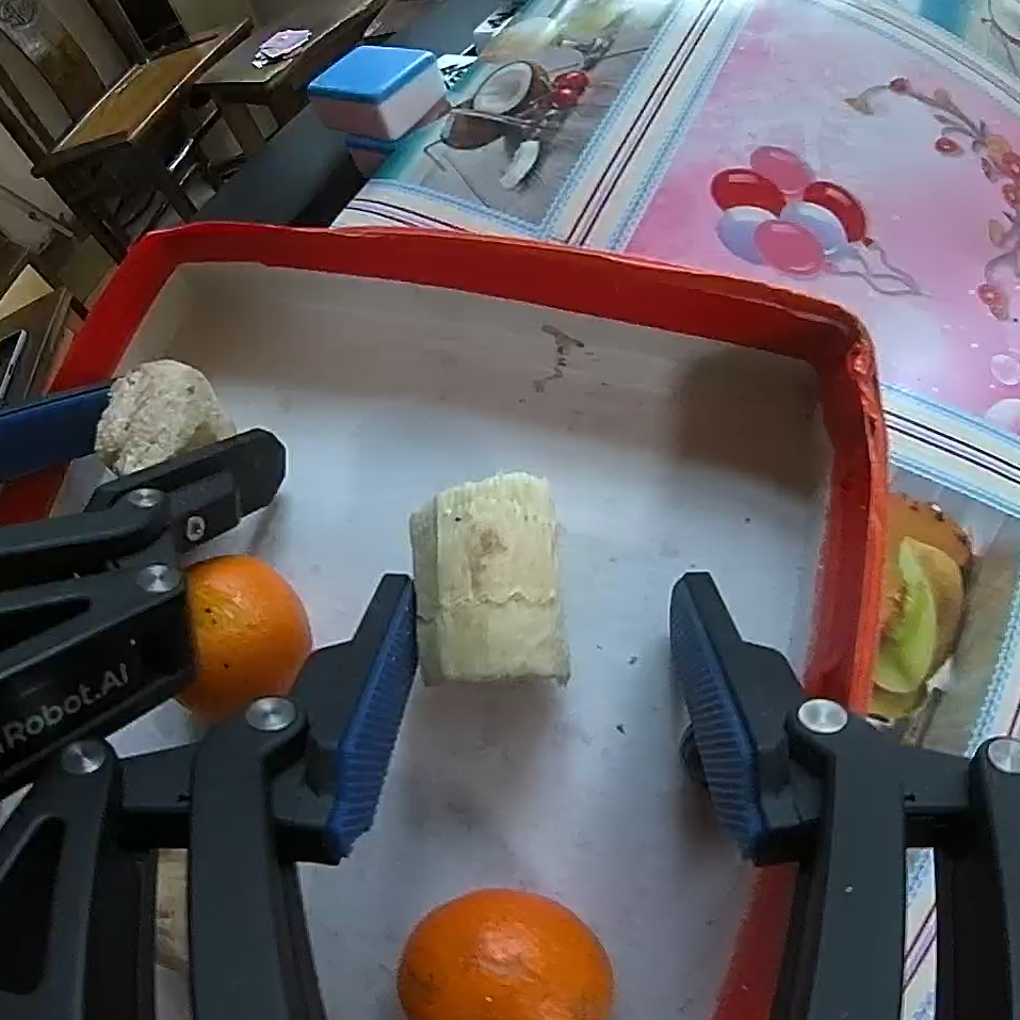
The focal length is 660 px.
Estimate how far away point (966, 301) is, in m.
0.156
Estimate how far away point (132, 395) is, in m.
0.142
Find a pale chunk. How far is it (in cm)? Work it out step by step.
Location: (489, 584)
Edge pixels: (480, 479), (495, 681)
Size in pixels = sqrt((495 - 480)**2 + (681 - 479)**2) = 203 px
Real size ~ 3.4 cm
Depth = focal length * real size / size in pixels = 660 * 3.4 / 203 = 11.1 cm
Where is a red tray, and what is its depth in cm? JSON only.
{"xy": [855, 472], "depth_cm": 11.5}
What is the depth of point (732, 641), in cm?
9.1
